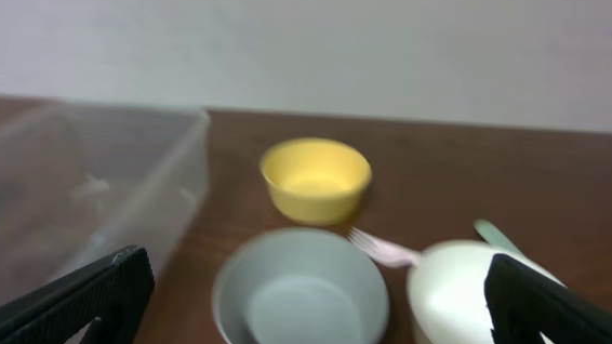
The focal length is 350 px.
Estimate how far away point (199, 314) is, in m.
0.275
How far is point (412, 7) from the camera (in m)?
0.493
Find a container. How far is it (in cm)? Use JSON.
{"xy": [90, 172], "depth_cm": 41.9}
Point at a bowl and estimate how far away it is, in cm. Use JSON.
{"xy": [301, 296], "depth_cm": 29.2}
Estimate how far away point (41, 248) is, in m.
0.327
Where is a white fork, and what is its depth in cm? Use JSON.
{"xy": [385, 251], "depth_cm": 33.8}
